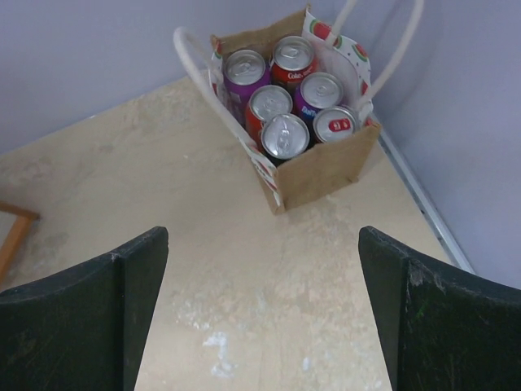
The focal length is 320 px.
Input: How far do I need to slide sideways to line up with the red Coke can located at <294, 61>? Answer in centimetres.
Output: 3.9 centimetres to the right
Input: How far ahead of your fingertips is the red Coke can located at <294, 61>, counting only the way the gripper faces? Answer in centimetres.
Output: Approximately 32.1 centimetres
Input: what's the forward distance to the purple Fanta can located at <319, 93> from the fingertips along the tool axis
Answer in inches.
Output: Approximately 10.8 inches
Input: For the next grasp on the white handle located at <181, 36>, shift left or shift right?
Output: Left
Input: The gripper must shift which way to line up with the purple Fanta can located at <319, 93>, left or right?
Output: Right
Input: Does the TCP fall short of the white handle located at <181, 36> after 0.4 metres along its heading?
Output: No
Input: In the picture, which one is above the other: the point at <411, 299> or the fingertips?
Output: The fingertips
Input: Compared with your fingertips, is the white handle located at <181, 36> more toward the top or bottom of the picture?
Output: Top
